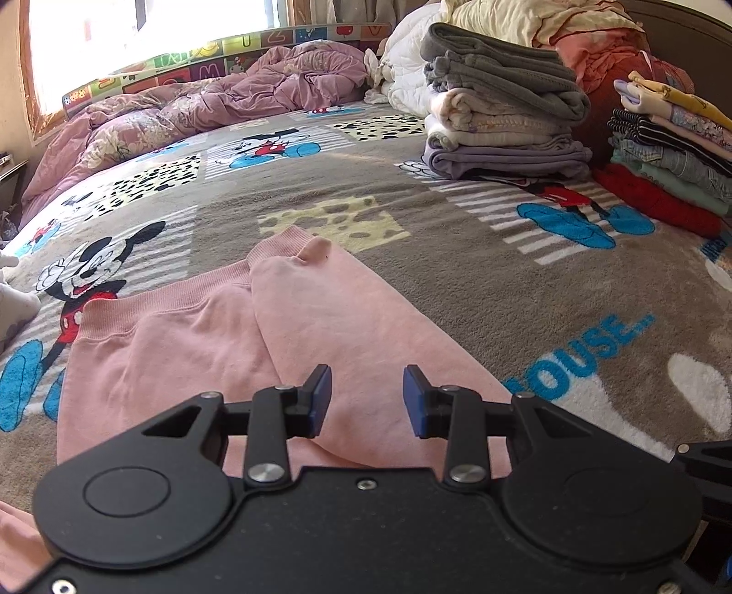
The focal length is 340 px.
**Question:** How far do you reckon the crumpled purple duvet at pixel (219, 109) is from the Mickey Mouse blanket at pixel (457, 238) in inches? Reply in plain English.
**Answer:** The crumpled purple duvet at pixel (219, 109) and the Mickey Mouse blanket at pixel (457, 238) sit about 48.1 inches from each other.

**Question:** Is the Mickey Mouse blanket at pixel (457, 238) less than 5.3 inches out from the lens? (Y/N)
**Answer:** N

**Question:** camera to the crumpled purple duvet at pixel (219, 109) distance pls
Measure in inches. Reply in plain English.
**Answer:** The picture puts the crumpled purple duvet at pixel (219, 109) at a depth of 43.4 inches.

**Question:** how far is the pink sweatshirt at pixel (293, 329) from the spot at pixel (492, 288) in real life
Measure in inches. Reply in plain English.
**Answer:** The segment joining the spot at pixel (492, 288) and the pink sweatshirt at pixel (293, 329) has a length of 6.3 inches.

**Question:** how far away is the spot at pixel (567, 309) from the camera in this shot
Measure in inches. Reply in plain English.
**Answer:** The spot at pixel (567, 309) sits 9.2 inches from the camera.

**Question:** How far into the scene is the pink sweatshirt at pixel (293, 329), counting from the camera in inches? Reply in plain English.
**Answer:** The camera is separated from the pink sweatshirt at pixel (293, 329) by 8.3 inches.

**Question:** Need the farther of the spot at pixel (331, 213) and the spot at pixel (105, 358) from the camera. Reply in plain English.
**Answer:** Seen from the camera, of the spot at pixel (331, 213) and the spot at pixel (105, 358) the further one is the spot at pixel (331, 213).

**Question:** Which of the spot at pixel (278, 61) and the spot at pixel (492, 288) is at the greater distance from the camera? Reply in plain English.
**Answer:** Of the two, the spot at pixel (278, 61) and the spot at pixel (492, 288), the farther is the spot at pixel (278, 61).

